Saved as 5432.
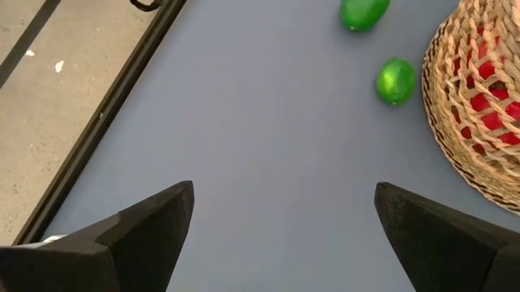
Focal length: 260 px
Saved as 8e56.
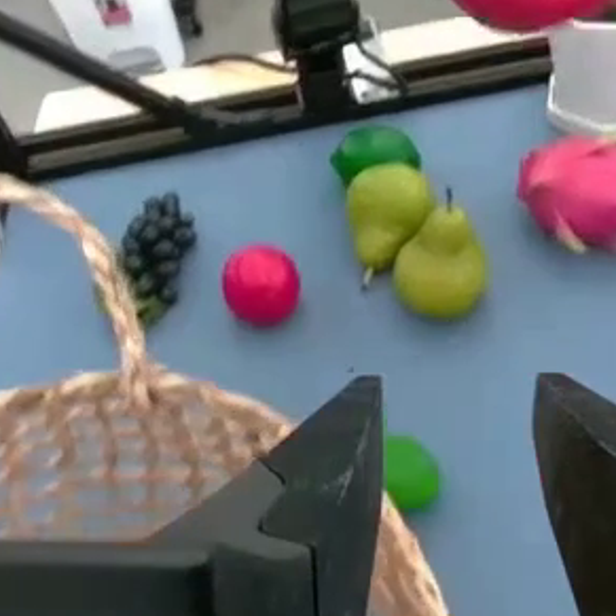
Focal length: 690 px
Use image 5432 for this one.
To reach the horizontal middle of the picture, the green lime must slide left.
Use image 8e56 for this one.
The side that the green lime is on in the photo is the right.
